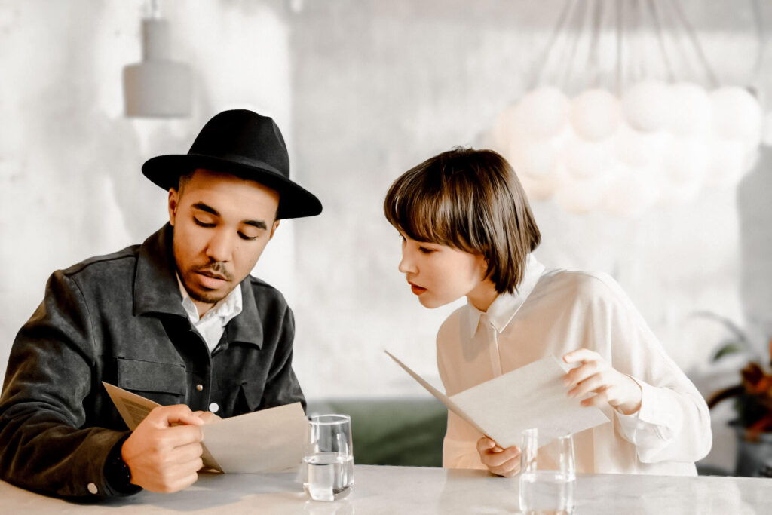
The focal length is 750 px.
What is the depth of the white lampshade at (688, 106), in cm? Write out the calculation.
Edge pixels: (689, 83), (689, 136)
Physical size ≈ 21.3 cm
Size in pixels = 136 − 83 = 53 px
Distance = focal length × physical size / size in pixels = 750 × 21.3 / 53 = 301.4 cm
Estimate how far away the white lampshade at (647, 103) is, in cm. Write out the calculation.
Edge pixels: (646, 80), (646, 132)
Physical size ≈ 20.8 cm
Size in pixels = 132 − 80 = 52 px
Distance = focal length × physical size / size in pixels = 750 × 20.8 / 52 = 300.0 cm
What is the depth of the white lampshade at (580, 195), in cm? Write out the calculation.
Edge pixels: (555, 195), (605, 195)
Physical size ≈ 20.5 cm
Size in pixels = 605 − 555 = 50 px
Distance = focal length × physical size / size in pixels = 750 × 20.5 / 50 = 307.5 cm
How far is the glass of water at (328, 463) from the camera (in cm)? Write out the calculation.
Edge pixels: (328, 414), (328, 501)
Physical size ≈ 13.9 cm
Size in pixels = 501 − 414 = 87 px
Distance = focal length × physical size / size in pixels = 750 × 13.9 / 87 = 119.8 cm
